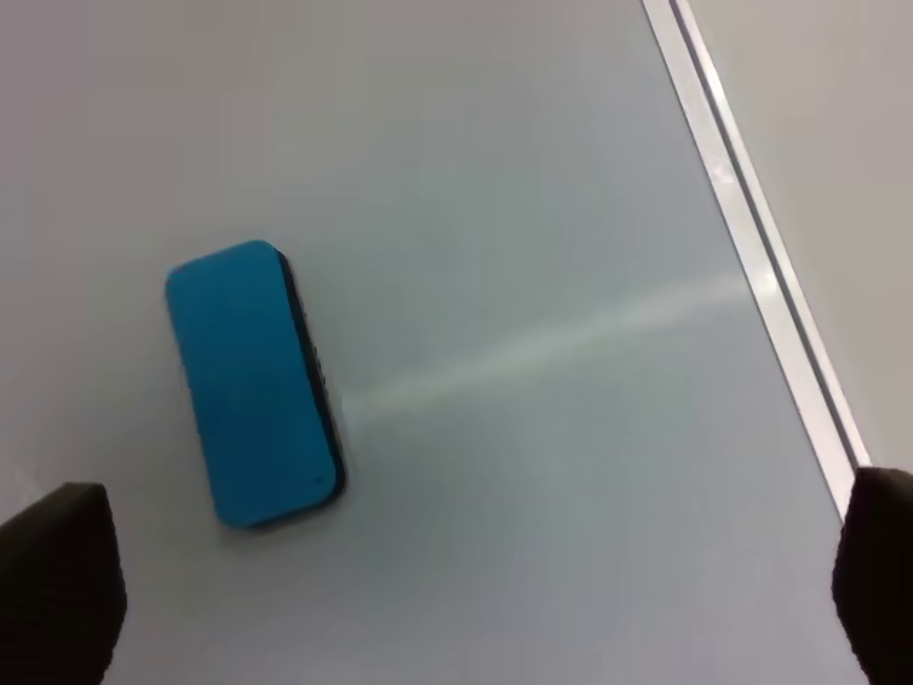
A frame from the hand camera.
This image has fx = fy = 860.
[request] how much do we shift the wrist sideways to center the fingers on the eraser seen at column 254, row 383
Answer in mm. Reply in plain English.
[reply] In the left-right direction, the eraser seen at column 254, row 383 is displaced from the claw by 89 millimeters left.
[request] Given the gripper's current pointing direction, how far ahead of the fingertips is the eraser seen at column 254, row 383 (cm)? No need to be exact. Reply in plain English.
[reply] The forward distance from the fingertips along the tool axis to the eraser seen at column 254, row 383 is 24 centimeters.
